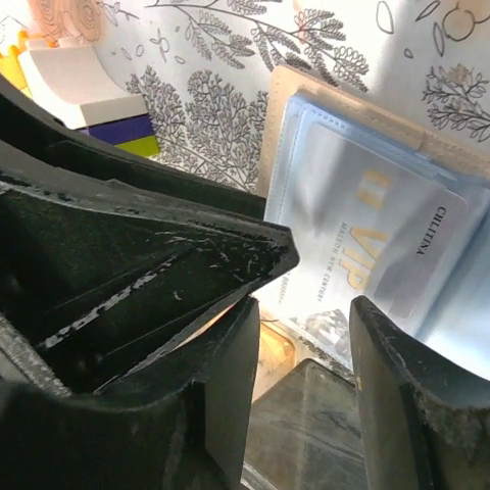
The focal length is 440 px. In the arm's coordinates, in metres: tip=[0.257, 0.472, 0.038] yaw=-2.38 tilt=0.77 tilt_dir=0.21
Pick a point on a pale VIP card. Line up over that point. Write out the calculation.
Pale VIP card: pixel (380, 240)
Spot straight below the gripper: (338, 279)
Gap right in the image ≈ 0.014 m
Gap up in the image ≈ 0.019 m
Image right, in the arm's axes = (cos(yaw), sin(yaw)) = (cos(-2.38), sin(-2.38)) = (-0.724, -0.690)
Image up, in the arm's axes = (-sin(yaw), cos(yaw)) = (0.690, -0.724)
Move = gap right × image right + gap up × image up = 0.014 × (-0.724, -0.690) + 0.019 × (0.690, -0.724) = (0.003, -0.023) m
New position = tip + move = (0.257, 0.472) + (0.003, -0.023) = (0.260, 0.449) m
Distance to move = √(0.003² + (-0.023)²) = 0.023 m
Lined up to begin with (within 0.02 m)? 0.023 ≥ 0.02, so no
